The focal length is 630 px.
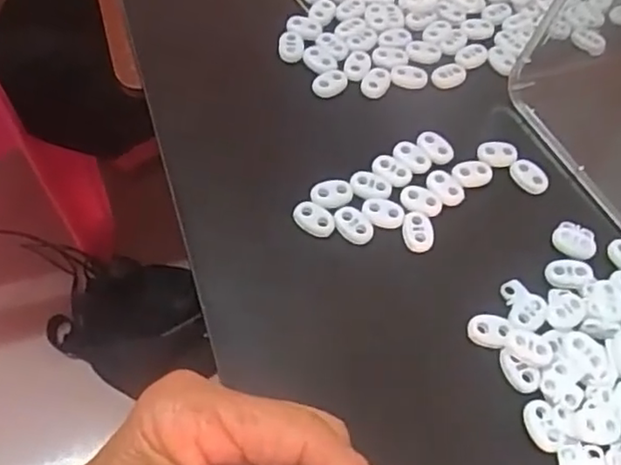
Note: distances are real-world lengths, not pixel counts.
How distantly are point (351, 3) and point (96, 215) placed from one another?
0.727 metres

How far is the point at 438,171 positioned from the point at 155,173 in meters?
0.879

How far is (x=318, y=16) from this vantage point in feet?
1.310

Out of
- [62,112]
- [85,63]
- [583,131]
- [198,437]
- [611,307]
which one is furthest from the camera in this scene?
[62,112]

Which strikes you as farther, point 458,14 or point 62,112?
point 62,112

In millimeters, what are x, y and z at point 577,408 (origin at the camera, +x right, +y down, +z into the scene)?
(118, 78, 280)

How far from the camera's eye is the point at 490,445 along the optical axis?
0.935ft

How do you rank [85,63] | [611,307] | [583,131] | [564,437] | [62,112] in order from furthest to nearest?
[62,112] → [85,63] → [583,131] → [611,307] → [564,437]

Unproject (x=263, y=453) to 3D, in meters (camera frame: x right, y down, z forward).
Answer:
(-0.014, 0.067, 0.194)

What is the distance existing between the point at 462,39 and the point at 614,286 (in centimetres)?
18.2

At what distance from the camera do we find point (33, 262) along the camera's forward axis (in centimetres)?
107.2

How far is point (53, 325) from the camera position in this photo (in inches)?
41.24

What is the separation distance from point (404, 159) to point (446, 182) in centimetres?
2.6

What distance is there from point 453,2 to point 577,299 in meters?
0.214

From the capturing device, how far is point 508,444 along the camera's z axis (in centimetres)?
28.4

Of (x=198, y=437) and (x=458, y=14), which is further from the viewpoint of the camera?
(x=458, y=14)

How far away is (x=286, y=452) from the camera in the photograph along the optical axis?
193mm

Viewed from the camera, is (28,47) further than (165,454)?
Yes

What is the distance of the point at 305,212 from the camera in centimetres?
32.4

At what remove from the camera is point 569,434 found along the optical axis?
10.90 inches

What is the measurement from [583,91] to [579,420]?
0.217m

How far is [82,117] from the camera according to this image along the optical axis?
92.6 centimetres

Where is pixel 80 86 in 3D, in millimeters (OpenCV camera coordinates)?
(-318, -203, 875)
